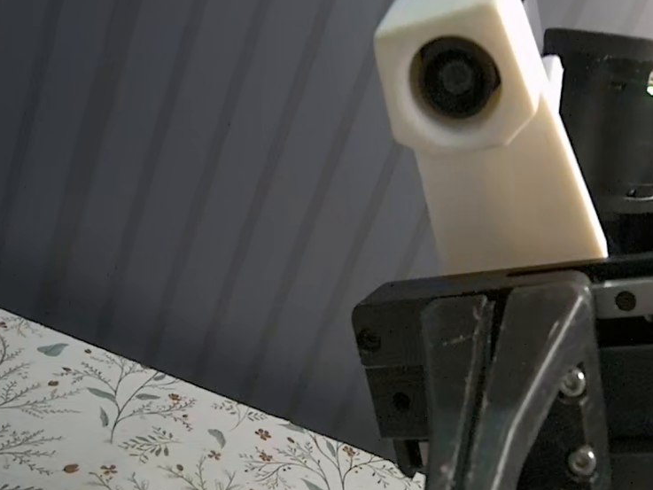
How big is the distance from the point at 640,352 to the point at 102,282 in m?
0.639

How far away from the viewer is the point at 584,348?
14.7 cm

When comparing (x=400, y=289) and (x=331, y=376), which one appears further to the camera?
(x=331, y=376)

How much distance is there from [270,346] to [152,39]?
319mm

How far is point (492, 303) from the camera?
16.2cm

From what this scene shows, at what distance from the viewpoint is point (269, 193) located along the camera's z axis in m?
0.665

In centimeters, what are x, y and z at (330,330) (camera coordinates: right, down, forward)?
(1.1, 9.4, 68.5)

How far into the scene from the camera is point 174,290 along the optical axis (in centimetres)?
69.8

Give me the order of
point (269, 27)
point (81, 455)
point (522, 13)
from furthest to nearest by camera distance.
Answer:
point (269, 27)
point (81, 455)
point (522, 13)

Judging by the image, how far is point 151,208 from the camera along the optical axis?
68.4cm

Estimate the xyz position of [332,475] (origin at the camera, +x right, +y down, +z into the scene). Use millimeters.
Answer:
(10, 218, 590)

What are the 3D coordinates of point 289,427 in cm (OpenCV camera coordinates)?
(-3.4, 18.3, 63.6)

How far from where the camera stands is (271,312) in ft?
2.262

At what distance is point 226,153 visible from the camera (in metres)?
0.663

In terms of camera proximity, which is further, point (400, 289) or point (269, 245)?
point (269, 245)

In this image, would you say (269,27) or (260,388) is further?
(260,388)

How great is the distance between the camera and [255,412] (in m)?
0.643

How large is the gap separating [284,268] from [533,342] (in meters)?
0.547

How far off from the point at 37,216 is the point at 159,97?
18.1 centimetres

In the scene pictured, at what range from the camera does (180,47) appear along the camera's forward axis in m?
0.650

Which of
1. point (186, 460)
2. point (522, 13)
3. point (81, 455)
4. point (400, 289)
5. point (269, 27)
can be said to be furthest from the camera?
point (269, 27)

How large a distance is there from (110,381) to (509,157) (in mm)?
537

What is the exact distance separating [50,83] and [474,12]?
0.624 meters
